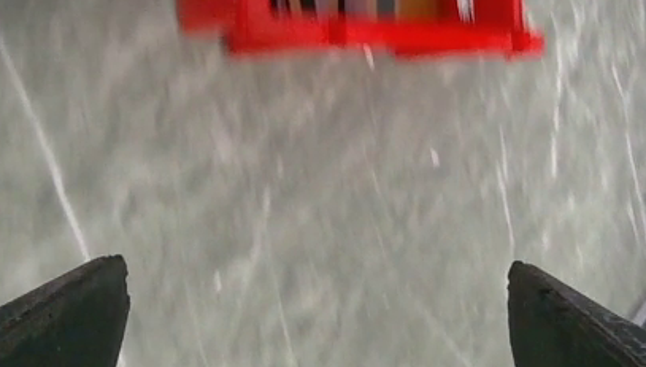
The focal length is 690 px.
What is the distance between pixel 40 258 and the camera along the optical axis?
264 millimetres

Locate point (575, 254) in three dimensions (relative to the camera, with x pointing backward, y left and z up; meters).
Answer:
(-0.439, -0.164, -0.046)

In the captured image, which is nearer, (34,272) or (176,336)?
(34,272)

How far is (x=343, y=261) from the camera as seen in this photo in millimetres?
340

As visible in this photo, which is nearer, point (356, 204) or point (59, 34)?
point (59, 34)

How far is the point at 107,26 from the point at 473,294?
244mm

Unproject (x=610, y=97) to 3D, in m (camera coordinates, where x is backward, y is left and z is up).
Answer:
(-0.442, -0.188, 0.056)

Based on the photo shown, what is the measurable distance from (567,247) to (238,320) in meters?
0.231

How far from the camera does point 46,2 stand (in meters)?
0.256

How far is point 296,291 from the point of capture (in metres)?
0.326

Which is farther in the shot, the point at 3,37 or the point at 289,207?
the point at 289,207

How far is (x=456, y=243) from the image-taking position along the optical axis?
1.247 ft

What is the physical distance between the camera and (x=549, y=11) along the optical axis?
1.321ft

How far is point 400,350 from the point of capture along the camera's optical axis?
0.366 m

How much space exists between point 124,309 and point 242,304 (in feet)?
0.538

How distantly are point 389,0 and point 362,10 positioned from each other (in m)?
0.018

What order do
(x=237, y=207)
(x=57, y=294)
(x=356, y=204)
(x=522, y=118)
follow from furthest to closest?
(x=522, y=118) → (x=356, y=204) → (x=237, y=207) → (x=57, y=294)

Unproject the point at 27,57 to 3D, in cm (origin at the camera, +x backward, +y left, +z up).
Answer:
(-25.5, 10.8, 4.6)

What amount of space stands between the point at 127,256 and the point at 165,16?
0.324ft

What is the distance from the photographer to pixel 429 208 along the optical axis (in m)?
0.367

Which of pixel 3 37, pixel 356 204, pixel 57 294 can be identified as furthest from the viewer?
pixel 356 204

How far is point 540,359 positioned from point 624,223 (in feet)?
1.262

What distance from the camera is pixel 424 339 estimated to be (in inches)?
14.74
